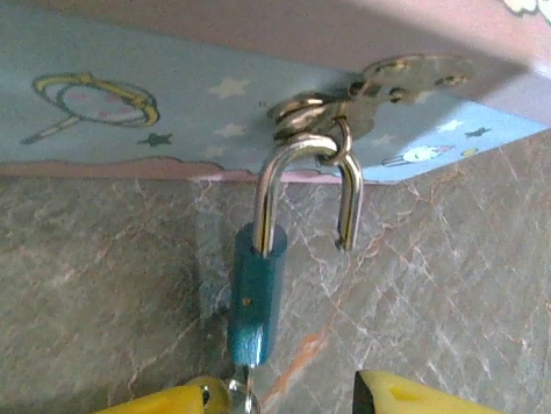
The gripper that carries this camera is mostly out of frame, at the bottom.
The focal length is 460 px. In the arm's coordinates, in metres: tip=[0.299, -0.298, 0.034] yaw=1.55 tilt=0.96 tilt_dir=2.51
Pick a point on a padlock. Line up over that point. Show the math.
Padlock: pixel (252, 297)
Where the gripper would land: (230, 392)
Offset right in the picture: about -0.008 m, after correcting for the viewing angle (in raw pixels, the point is right of the landing spot)
Offset up in the picture: about 0.020 m
Picture right, in the arm's axes = (cos(yaw), sin(yaw)) = (cos(1.55), sin(1.55)) = (0.021, 1.000)
Picture up, in the arm's axes = (-sin(yaw), cos(yaw)) = (-1.000, 0.021)
Move = offset right * picture right + offset up * picture up = -0.008 * (0.021, 1.000) + 0.020 * (-1.000, 0.021) = (-0.020, -0.008) m
Goal = tip + move = (0.299, -0.298) + (-0.020, -0.008) = (0.279, -0.306) m
Length of the move = sqrt((-0.020)^2 + (-0.008)^2) = 0.022 m
Already lined up (within 0.02 m)? 0.022 >= 0.02, so no
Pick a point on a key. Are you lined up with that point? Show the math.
Key: pixel (244, 393)
Where the gripper would land: (230, 392)
Offset right in the picture: about 0.003 m
Offset up in the picture: about 0.000 m
Picture right, in the arm's axes = (cos(yaw), sin(yaw)) = (cos(1.55), sin(1.55)) = (0.021, 1.000)
Picture up, in the arm's axes = (-sin(yaw), cos(yaw)) = (-1.000, 0.021)
Move = offset right * picture right + offset up * picture up = 0.003 * (0.021, 1.000) + 0.000 * (-1.000, 0.021) = (0.000, 0.003) m
Goal = tip + move = (0.299, -0.298) + (0.000, 0.003) = (0.299, -0.295) m
Length of the move = sqrt(0.000^2 + 0.003^2) = 0.003 m
Lined up (within 0.02 m)? 0.003 < 0.02, so yes
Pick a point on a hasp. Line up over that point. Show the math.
Hasp: pixel (394, 79)
Where the gripper would land: (230, 392)
Offset right in the picture: about -0.009 m, after correcting for the viewing angle (in raw pixels, the point is right of the landing spot)
Offset up in the picture: about 0.049 m
Picture right, in the arm's axes = (cos(yaw), sin(yaw)) = (cos(1.55), sin(1.55)) = (0.021, 1.000)
Picture up, in the arm's axes = (-sin(yaw), cos(yaw)) = (-1.000, 0.021)
Move = offset right * picture right + offset up * picture up = -0.009 * (0.021, 1.000) + 0.049 * (-1.000, 0.021) = (-0.049, -0.008) m
Goal = tip + move = (0.299, -0.298) + (-0.049, -0.008) = (0.250, -0.306) m
Length of the move = sqrt((-0.049)^2 + (-0.008)^2) = 0.050 m
Already lined up (within 0.02 m)? 0.050 >= 0.02, so no
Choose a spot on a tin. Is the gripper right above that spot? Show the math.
Tin: pixel (81, 109)
Where the gripper would land: (230, 392)
Offset right in the picture: about -0.048 m
Offset up in the picture: about 0.043 m
Picture right, in the arm's axes = (cos(yaw), sin(yaw)) = (cos(1.55), sin(1.55)) = (0.021, 1.000)
Picture up, in the arm's axes = (-sin(yaw), cos(yaw)) = (-1.000, 0.021)
Move = offset right * picture right + offset up * picture up = -0.048 * (0.021, 1.000) + 0.043 * (-1.000, 0.021) = (-0.044, -0.047) m
Goal = tip + move = (0.299, -0.298) + (-0.044, -0.047) = (0.255, -0.345) m
Length of the move = sqrt((-0.044)^2 + (-0.047)^2) = 0.064 m
Lined up (within 0.02 m)? 0.064 >= 0.02, so no
